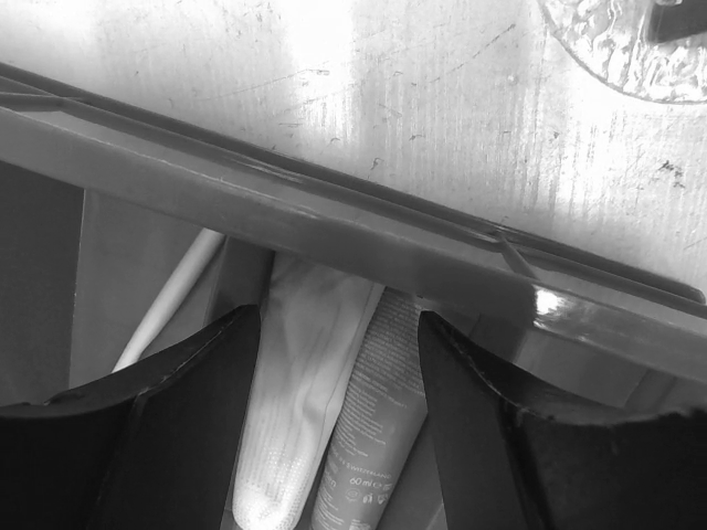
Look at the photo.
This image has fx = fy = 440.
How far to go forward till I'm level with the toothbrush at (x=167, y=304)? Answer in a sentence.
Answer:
Measured along the approach axis, the fingertips are short of the toothbrush at (x=167, y=304) by 22 millimeters.
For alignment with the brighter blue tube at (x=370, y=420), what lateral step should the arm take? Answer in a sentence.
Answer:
Seen from the wrist camera, the brighter blue tube at (x=370, y=420) is offset from the fingertips by 13 millimeters right.
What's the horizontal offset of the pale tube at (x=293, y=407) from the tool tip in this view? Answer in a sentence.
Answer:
Centering the tool tip on the pale tube at (x=293, y=407) calls for a sideways translation of 18 millimeters left.
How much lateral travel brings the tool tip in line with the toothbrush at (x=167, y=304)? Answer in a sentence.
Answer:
The sideways correction needed to align the end effector with the toothbrush at (x=167, y=304) is 73 millimeters left.
